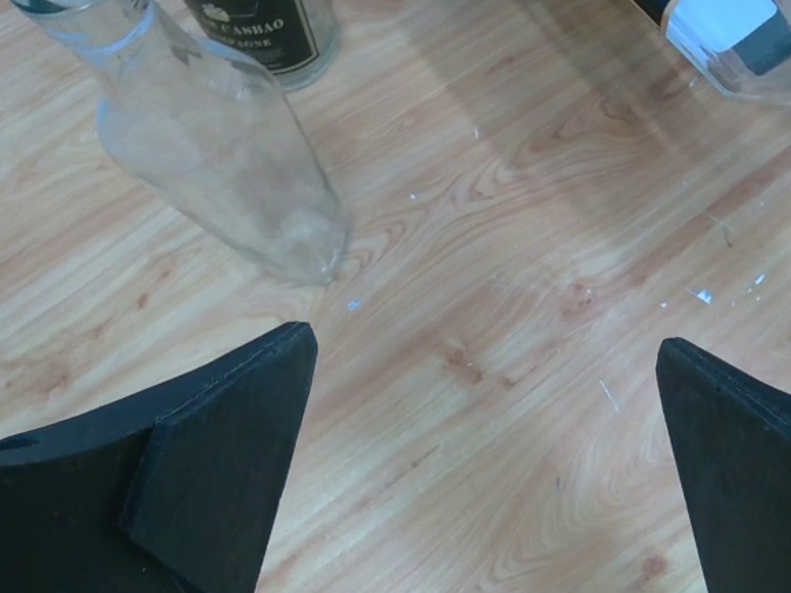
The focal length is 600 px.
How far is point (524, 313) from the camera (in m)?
0.391
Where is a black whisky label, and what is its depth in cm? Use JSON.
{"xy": [255, 21], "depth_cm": 33.5}
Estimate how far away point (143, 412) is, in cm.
8.9
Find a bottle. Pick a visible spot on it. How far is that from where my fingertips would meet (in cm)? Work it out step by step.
Where the fingertips would meet: pixel (483, 343), depth ≈ 14.9 cm
Bottle: pixel (198, 128), depth ≈ 20.4 cm
Forward = object depth - fingertip depth = 20.4 - 14.9 = 5.5 cm
Right of the fingertips ≈ -9.9 cm
Down from the fingertips ≈ -6.7 cm
Total distance = sqrt(forward^2 + right^2 + down^2) = sqrt(5.5^2 + (-9.9)^2 + (-6.7)^2) = 13.2 cm
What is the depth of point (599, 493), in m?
0.367
